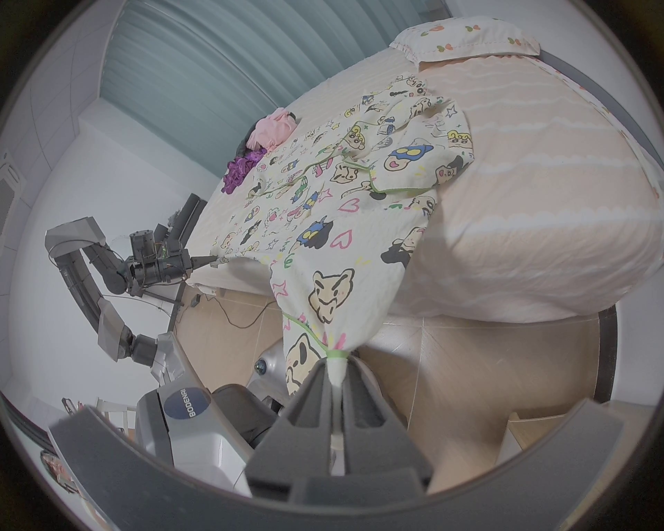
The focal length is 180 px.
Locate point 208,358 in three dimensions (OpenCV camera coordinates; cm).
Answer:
(-99.5, 74.4, 116.5)

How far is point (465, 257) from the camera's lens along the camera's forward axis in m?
0.167

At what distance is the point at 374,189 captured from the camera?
0.565ft

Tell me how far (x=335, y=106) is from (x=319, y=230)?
576mm

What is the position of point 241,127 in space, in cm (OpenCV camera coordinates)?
(-100.1, -154.1, 155.1)

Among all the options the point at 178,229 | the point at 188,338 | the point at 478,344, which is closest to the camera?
the point at 478,344

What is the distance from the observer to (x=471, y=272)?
17.8 centimetres

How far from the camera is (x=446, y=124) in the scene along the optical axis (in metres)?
0.187

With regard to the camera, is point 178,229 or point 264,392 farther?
point 178,229

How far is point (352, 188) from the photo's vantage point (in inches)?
7.81

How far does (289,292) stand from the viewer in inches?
5.51

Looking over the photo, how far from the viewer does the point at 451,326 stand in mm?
452

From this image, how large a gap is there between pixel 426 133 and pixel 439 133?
0.69 inches

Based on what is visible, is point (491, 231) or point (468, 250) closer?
point (491, 231)

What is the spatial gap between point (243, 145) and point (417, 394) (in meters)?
1.143

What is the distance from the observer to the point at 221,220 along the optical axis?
0.638 m

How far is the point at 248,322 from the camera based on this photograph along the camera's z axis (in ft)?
3.295

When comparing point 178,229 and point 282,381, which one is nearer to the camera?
point 282,381

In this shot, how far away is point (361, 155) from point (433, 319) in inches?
19.24

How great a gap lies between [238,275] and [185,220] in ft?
8.326

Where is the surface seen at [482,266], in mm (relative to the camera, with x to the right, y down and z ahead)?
(169, 0, 164)

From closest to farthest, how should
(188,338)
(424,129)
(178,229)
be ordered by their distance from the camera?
1. (424,129)
2. (188,338)
3. (178,229)

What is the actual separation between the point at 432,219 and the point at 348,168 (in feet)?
0.426
